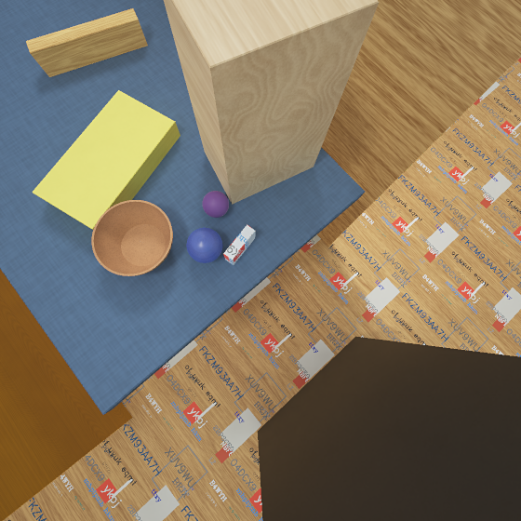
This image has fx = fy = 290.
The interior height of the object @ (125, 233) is 4 cm.
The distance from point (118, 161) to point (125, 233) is 11 cm.
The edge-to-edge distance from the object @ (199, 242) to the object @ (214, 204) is 2 cm.
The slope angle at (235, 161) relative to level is 90°.
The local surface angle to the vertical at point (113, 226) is 27°.
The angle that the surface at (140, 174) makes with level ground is 89°.
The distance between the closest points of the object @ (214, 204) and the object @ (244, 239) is 4 cm.
